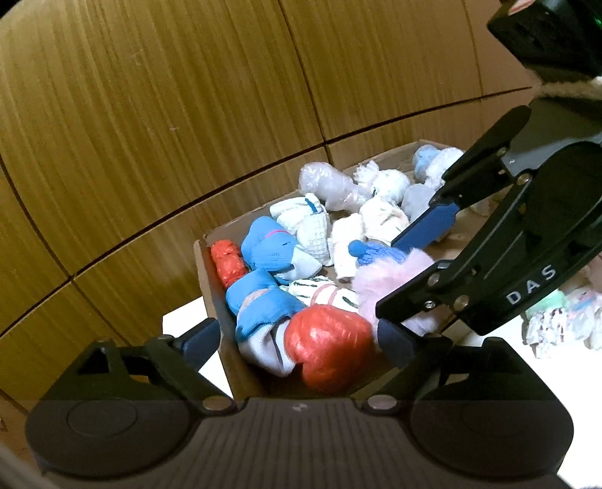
Give the depth of the blue cloth seen at 277,304 relative to the camera. Measure in meters. Tell me briefly.
=> It's about 0.157 meters away.
Give the depth of the box relative to the camera. Measure in meters. Tell me briefly.
=> It's about 0.139 meters away.
longest dimension the blue cloth seen at 277,304
Measure in meters. Tell me briefly.
=> I make the blue cloth seen at 277,304 about 0.038 meters.
